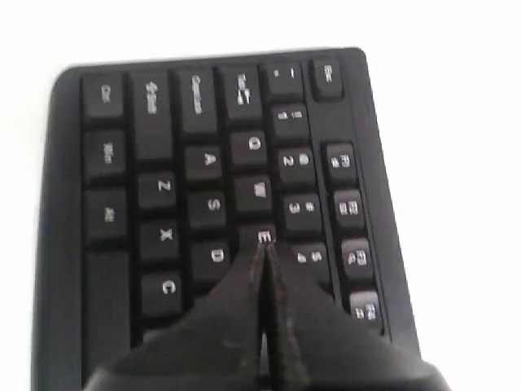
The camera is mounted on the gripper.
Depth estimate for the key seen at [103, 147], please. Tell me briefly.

From the viewpoint of this photo, the key seen at [103, 147] is 16.0 cm away.

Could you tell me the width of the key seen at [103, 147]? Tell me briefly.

The key seen at [103, 147] has a width of 1.6 cm.

